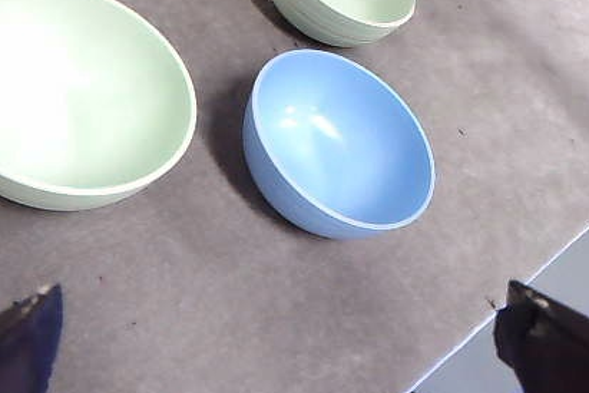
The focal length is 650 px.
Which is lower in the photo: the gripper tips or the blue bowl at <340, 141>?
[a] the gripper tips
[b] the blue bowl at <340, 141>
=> [a] the gripper tips
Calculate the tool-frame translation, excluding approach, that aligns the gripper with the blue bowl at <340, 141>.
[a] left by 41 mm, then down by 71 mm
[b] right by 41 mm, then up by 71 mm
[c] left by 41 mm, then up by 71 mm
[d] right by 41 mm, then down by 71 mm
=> [d] right by 41 mm, then down by 71 mm
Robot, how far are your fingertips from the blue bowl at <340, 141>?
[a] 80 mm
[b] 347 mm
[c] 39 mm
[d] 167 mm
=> [b] 347 mm
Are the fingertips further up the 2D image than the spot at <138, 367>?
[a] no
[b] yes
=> [b] yes
